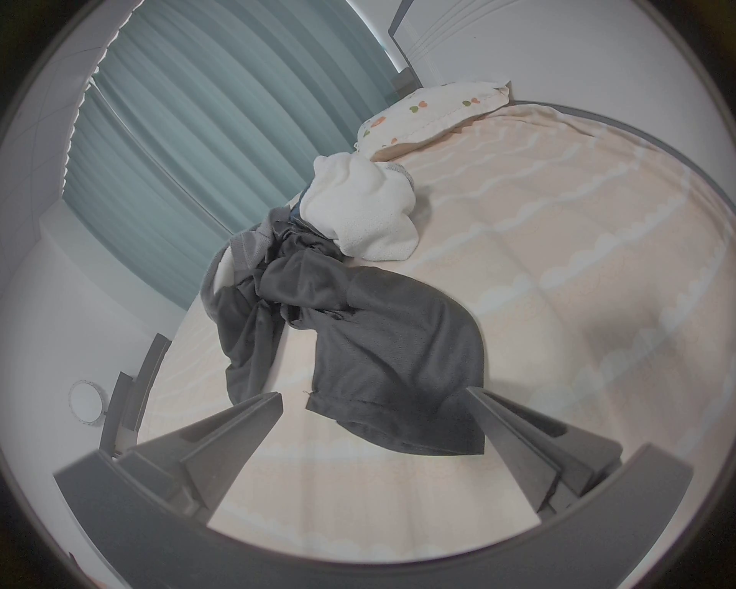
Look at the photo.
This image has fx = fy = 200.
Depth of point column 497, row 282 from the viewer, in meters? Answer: 0.140 meters
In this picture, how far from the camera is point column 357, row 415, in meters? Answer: 0.122 meters
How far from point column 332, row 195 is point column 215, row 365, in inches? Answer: 16.2 inches
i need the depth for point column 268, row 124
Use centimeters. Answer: 95.5 centimeters
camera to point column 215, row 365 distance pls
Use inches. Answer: 13.7 inches
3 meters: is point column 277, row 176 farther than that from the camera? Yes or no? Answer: No
